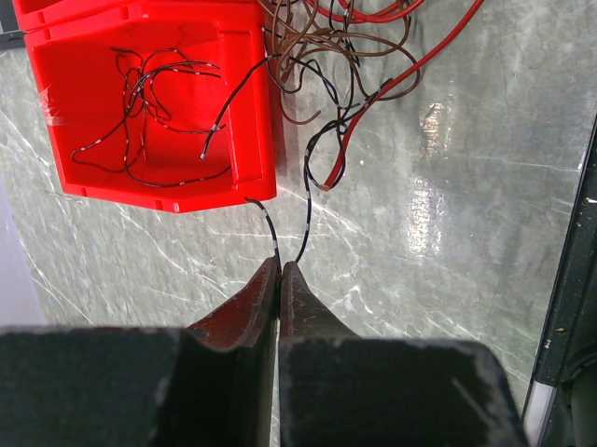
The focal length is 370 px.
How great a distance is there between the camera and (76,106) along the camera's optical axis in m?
0.291

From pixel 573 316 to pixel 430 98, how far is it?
0.478 feet

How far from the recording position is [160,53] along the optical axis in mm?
292

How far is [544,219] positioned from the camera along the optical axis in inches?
7.68

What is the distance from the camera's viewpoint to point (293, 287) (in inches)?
4.36

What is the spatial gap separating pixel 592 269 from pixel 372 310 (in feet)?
0.441

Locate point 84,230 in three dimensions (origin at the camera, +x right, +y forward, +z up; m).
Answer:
(-0.273, 0.465, -0.006)

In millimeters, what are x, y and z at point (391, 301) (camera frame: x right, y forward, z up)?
(67, 260, -54)

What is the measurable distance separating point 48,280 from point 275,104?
52.7 cm

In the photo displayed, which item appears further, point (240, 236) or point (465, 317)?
point (240, 236)

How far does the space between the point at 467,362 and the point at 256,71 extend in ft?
0.733

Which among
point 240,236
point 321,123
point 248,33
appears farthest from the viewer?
point 240,236

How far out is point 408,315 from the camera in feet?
0.840

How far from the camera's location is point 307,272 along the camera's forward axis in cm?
29.2

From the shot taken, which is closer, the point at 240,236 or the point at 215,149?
the point at 215,149

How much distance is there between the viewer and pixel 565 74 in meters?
0.173

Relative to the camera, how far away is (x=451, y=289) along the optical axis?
0.234 m

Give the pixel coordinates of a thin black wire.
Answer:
(309,218)
